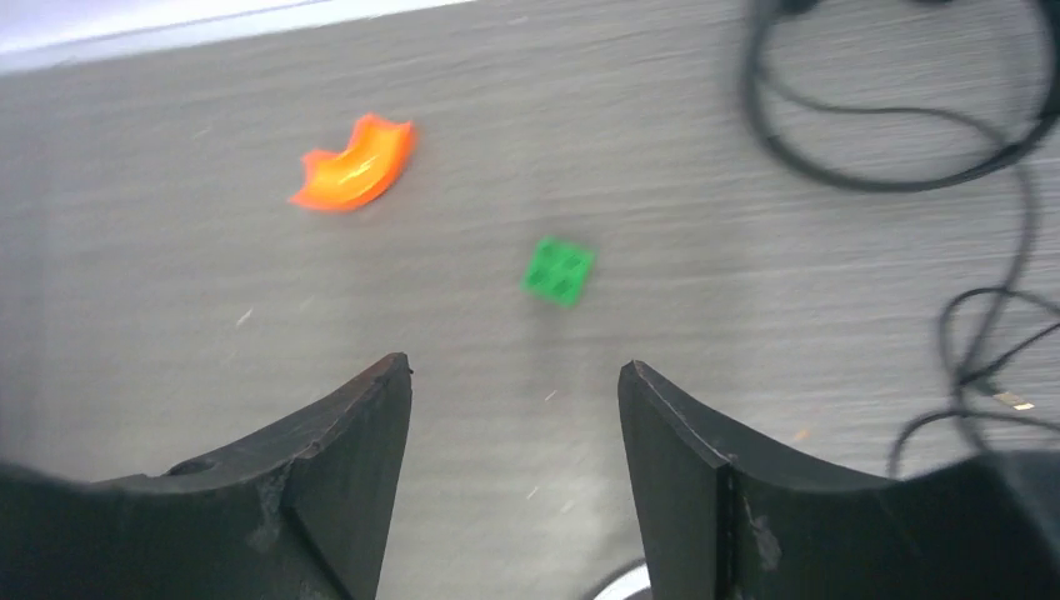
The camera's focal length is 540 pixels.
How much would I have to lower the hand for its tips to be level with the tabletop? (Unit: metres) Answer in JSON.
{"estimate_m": 0.176}
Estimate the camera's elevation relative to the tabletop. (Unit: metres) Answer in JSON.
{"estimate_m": 0.323}
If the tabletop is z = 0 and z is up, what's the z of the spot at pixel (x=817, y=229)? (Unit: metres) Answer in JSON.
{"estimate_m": 0.000}
